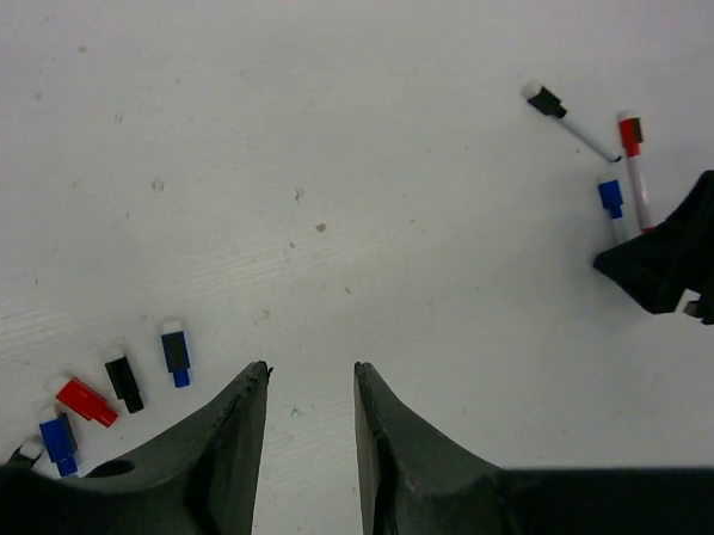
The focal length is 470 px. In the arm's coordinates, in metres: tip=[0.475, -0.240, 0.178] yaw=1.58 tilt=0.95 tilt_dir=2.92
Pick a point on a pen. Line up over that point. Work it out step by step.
Pen: pixel (541, 98)
Where the gripper would land: (251, 344)
Error right in the image ≈ 0.231 m
Error up in the image ≈ 0.198 m
Image right, in the arm's axes = (cos(yaw), sin(yaw)) = (cos(1.58), sin(1.58)) = (-0.009, 1.000)
Image up, in the arm's axes = (-sin(yaw), cos(yaw)) = (-1.000, -0.009)
Move = error right × image right + error up × image up = 0.231 × (-0.009, 1.000) + 0.198 × (-1.000, -0.009) = (-0.200, 0.229) m
Goal = tip + move = (0.475, -0.240) + (-0.200, 0.229) = (0.275, -0.011) m
Length of the move = √((-0.200)² + 0.229²) = 0.304 m
Lined up before moving (within 0.02 m)? 0.304 ≥ 0.02, so no
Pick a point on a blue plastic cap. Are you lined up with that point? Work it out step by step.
Blue plastic cap: pixel (180, 375)
Where the gripper would land: (251, 344)
Error right in the image ≈ -0.043 m
Error up in the image ≈ -0.018 m
Image right, in the arm's axes = (cos(yaw), sin(yaw)) = (cos(1.58), sin(1.58)) = (-0.009, 1.000)
Image up, in the arm's axes = (-sin(yaw), cos(yaw)) = (-1.000, -0.009)
Move = error right × image right + error up × image up = -0.043 × (-0.009, 1.000) + (-0.018) × (-1.000, -0.009) = (0.018, -0.043) m
Goal = tip + move = (0.475, -0.240) + (0.018, -0.043) = (0.493, -0.283) m
Length of the move = √(0.018² + (-0.043)²) = 0.047 m
Lined up (within 0.02 m)? 0.047 ≥ 0.02, so no
